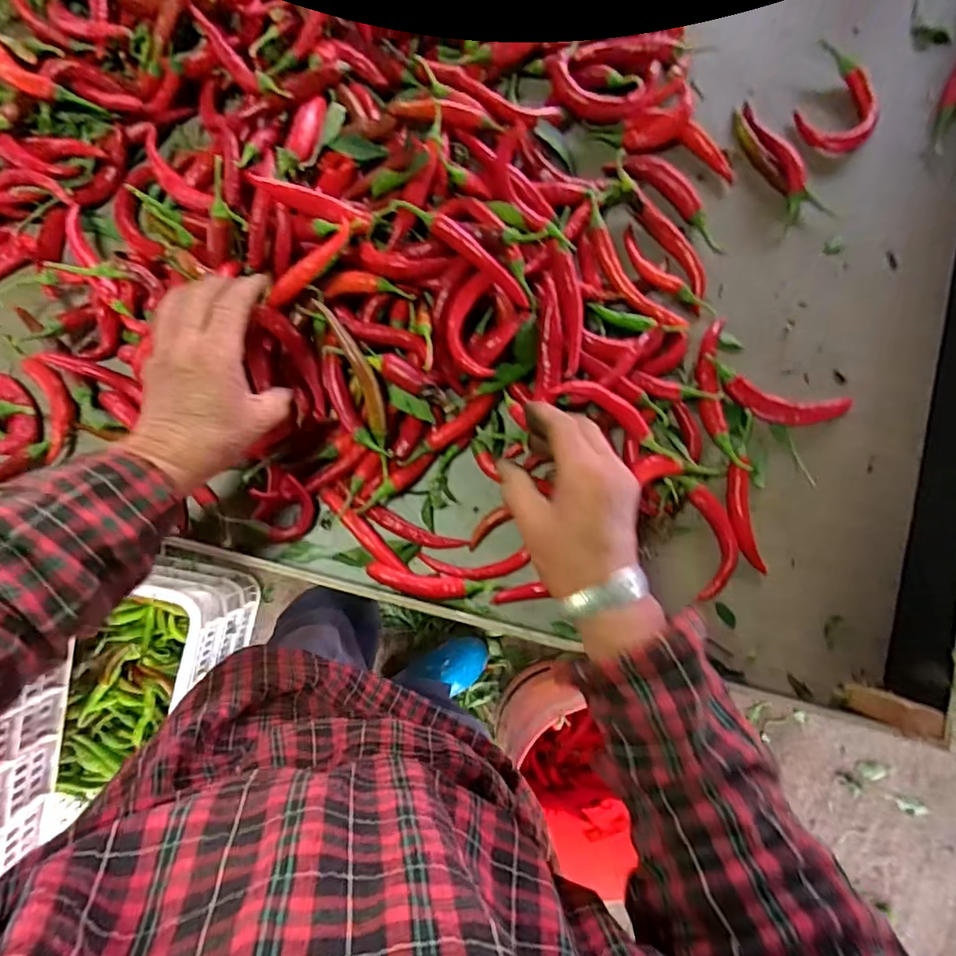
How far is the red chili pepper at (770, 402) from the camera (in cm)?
52.0
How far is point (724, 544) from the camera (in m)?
0.49
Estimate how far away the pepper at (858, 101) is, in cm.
56.5
